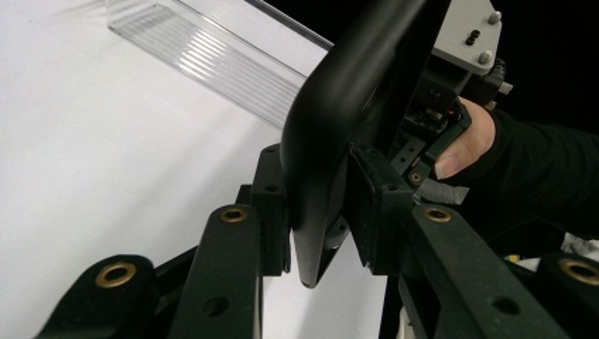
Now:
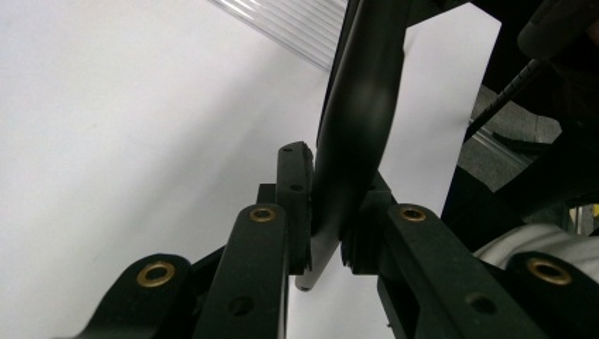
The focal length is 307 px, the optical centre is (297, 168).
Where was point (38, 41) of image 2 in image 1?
[23, 98]
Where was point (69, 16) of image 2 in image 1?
[55, 79]
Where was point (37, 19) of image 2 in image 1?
[23, 80]
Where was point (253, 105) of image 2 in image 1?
[225, 158]
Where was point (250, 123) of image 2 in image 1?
[223, 173]
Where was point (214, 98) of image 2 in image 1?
[190, 151]
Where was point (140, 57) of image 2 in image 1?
[122, 115]
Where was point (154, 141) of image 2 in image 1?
[135, 187]
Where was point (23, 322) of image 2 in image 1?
out of view
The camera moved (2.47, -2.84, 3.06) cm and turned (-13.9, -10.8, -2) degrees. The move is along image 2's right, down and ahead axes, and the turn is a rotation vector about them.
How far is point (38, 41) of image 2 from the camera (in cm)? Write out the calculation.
In image 1: (23, 98)
Lens distortion: small
With the camera's turn undone = (23, 98) rotated by (13.9, 10.8, 2) degrees = (99, 21)
Disparity in x = 99 − 38 = 61 px
Pixels from centre = 99 − 297 = -198 px
Depth = (focal length × move right − pixels from centre × move ahead) / disparity = (307 × 2.47 − (-198) × 3.06) / 61 = (758.29 − (-605.88)) / 61 = 1364.17 / 61 = 22.4 cm
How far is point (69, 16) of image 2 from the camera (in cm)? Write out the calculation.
In image 1: (55, 79)
Lens distortion: small
With the camera's turn undone = (55, 79) rotated by (13.9, 10.8, 2) degrees = (123, 0)
Disparity in x = 123 − 69 = 54 px
Pixels from centre = 123 − 297 = -174 px
Depth = (focal length × move right − pixels from centre × move ahead) / disparity = (307 × 2.47 − (-174) × 3.06) / 54 = (758.29 − (-532.44)) / 54 = 1290.73 / 54 = 23.9 cm
